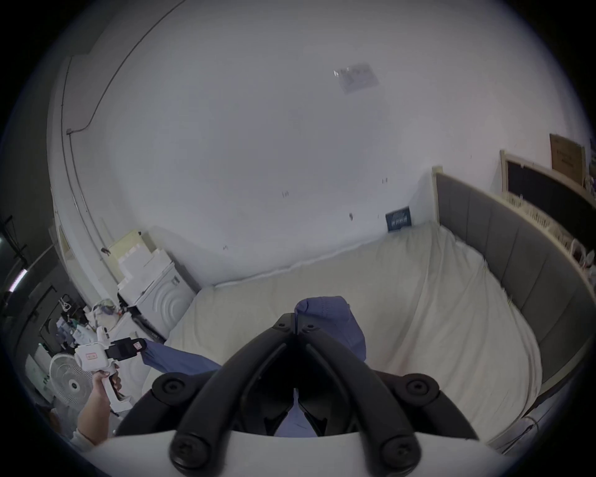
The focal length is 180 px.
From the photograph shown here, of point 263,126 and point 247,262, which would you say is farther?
point 247,262

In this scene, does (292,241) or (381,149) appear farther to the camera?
(292,241)

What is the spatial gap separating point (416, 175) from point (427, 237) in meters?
0.399

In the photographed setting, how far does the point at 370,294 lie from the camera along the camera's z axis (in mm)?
724

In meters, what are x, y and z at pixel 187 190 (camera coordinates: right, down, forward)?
(-0.840, -0.365, 1.141)

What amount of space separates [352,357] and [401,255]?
939mm

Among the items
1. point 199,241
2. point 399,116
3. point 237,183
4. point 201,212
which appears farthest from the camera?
point 199,241

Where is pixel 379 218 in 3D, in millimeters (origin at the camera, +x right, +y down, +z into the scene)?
(532, -132, 1077)

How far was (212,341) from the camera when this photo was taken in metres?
0.822

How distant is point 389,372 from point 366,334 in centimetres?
17.6

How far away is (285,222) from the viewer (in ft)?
3.860

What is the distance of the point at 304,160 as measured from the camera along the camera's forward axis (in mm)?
968

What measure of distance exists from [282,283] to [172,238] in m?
1.167

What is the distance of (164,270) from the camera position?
49.98 inches

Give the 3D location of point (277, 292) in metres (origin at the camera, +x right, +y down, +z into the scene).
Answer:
(-0.123, 0.320, 1.019)

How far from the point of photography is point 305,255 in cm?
127.6

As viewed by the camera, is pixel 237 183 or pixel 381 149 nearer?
pixel 381 149

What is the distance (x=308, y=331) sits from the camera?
8.7 cm

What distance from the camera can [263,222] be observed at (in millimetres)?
1195

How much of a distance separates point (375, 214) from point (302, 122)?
727 mm

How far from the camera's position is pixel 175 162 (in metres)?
1.037

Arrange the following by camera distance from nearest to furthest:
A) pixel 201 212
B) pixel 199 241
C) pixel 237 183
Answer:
1. pixel 237 183
2. pixel 201 212
3. pixel 199 241

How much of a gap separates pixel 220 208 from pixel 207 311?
29.59 inches
